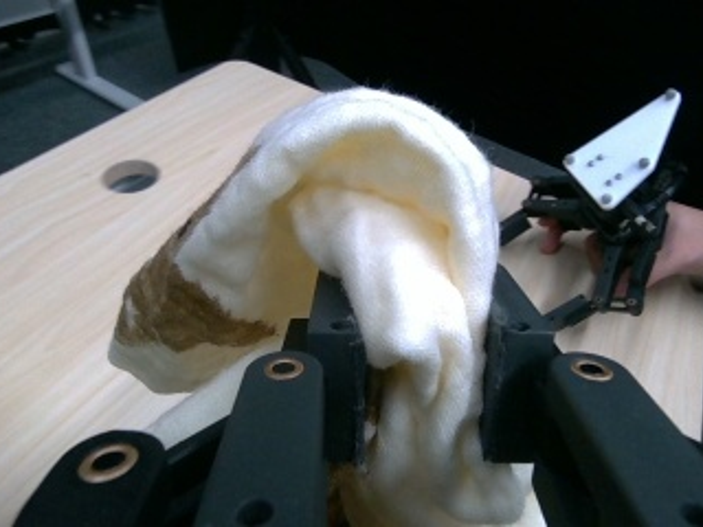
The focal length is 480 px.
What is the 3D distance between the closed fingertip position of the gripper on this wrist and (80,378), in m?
0.286

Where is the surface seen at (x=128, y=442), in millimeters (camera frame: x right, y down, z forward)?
(-28, 23, 61)

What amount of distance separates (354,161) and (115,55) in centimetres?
211.1

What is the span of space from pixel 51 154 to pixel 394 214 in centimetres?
47.7

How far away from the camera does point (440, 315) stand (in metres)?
0.080

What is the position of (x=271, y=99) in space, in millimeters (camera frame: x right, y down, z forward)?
(-95, -194, 566)

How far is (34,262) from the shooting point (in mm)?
370

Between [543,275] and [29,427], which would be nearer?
[29,427]

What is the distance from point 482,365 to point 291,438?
0.128 ft

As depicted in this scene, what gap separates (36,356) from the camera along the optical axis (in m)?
0.320

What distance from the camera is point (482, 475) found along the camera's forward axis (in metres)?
0.085

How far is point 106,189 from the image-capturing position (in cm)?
43.2

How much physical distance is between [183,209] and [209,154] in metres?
0.084

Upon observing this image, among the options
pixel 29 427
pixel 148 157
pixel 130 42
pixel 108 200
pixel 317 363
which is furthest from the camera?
pixel 130 42

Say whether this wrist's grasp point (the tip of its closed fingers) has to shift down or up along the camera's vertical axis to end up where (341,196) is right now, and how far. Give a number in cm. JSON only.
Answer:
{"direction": "up", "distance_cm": 1.9}

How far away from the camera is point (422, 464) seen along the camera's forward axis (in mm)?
85

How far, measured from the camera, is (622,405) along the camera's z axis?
6.3 centimetres

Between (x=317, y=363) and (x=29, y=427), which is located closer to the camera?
(x=317, y=363)

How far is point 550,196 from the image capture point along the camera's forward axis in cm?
42.1

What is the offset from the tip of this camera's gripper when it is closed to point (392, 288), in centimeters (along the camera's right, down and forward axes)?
(-0.7, -0.2, -3.1)

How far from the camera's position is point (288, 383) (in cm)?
6.9

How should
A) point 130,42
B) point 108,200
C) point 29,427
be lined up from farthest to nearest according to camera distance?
point 130,42, point 108,200, point 29,427

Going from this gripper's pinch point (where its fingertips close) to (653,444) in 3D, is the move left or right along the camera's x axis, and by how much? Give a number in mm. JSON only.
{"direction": "right", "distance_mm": 22}

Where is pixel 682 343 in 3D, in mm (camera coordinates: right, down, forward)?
(279, 68, 390)

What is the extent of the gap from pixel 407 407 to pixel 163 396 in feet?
0.881

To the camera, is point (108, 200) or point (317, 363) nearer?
point (317, 363)

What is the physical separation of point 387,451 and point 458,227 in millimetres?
42
